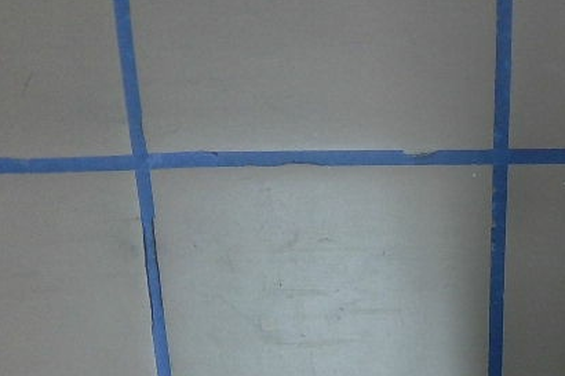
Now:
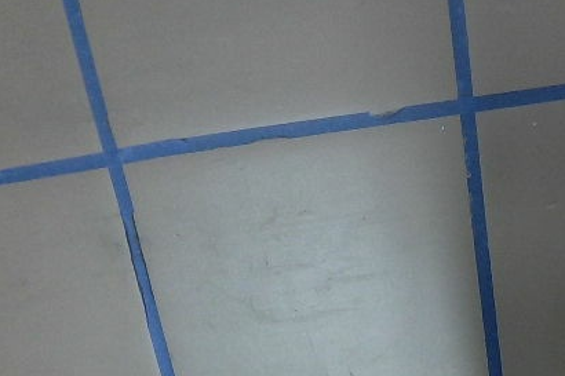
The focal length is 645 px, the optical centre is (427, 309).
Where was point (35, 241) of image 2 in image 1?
[50, 234]
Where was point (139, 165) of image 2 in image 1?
[167, 173]
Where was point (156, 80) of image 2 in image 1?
[195, 91]
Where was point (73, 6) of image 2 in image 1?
[123, 8]
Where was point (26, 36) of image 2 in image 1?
[72, 31]
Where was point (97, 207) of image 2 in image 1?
[118, 208]
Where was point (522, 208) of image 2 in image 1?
[542, 264]
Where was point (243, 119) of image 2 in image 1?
[277, 140]
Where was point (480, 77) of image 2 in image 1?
[517, 131]
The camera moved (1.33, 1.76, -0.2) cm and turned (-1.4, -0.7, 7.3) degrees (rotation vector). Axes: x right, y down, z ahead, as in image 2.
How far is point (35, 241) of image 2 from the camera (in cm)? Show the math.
Match in image 1: (50, 234)
Lens distortion: small
Without the rotation = (50, 234) rotated by (1.4, 0.7, -7.3) degrees = (52, 266)
Parallax in y = 266 - 241 = 25 px
Pixels from centre = 266 - 309 = -43 px
Depth = (focal length × move down - pixels from centre × move ahead) / parallax = (645 × 1.76 - (-43) × (-0.2)) / 25 = (1135.2 - 8.6) / 25 = 1126.6 / 25 = 45.1 cm
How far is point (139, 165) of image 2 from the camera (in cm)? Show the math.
Match in image 1: (167, 173)
Lens distortion: small
Without the rotation = (167, 173) rotated by (1.4, 0.7, -7.3) degrees = (159, 191)
Parallax in y = 191 - 165 = 26 px
Pixels from centre = 191 - 309 = -118 px
Depth = (focal length × move down - pixels from centre × move ahead) / parallax = (645 × 1.76 - (-118) × (-0.2)) / 26 = (1135.2 - 23.6) / 26 = 1111.6 / 26 = 42.8 cm
